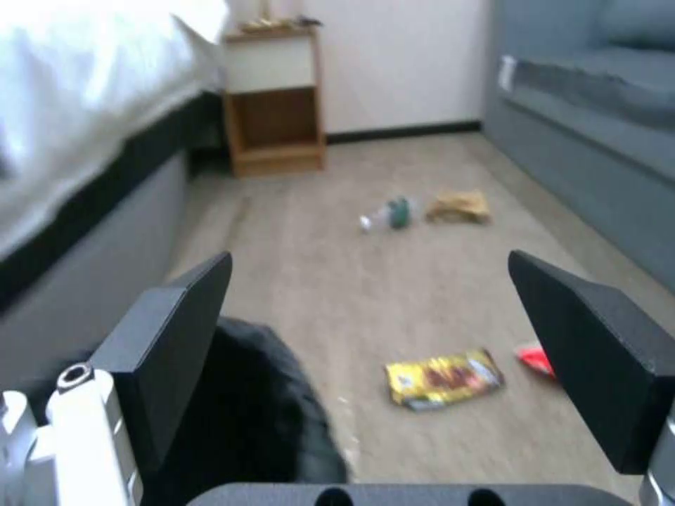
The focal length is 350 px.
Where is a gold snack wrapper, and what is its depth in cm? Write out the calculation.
Location: (443, 378)
Endpoints: (389, 390), (501, 371)
Span in pixels = √((501 - 389)² + (390 - 371)²) = 114 px
Actual span ≈ 20.5 cm
Depth = focal length × actual span / span in pixels = 350 × 20.5 / 114 = 62.9 cm
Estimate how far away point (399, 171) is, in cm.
145.9
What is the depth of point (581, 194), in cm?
100.9
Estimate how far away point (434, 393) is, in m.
0.591
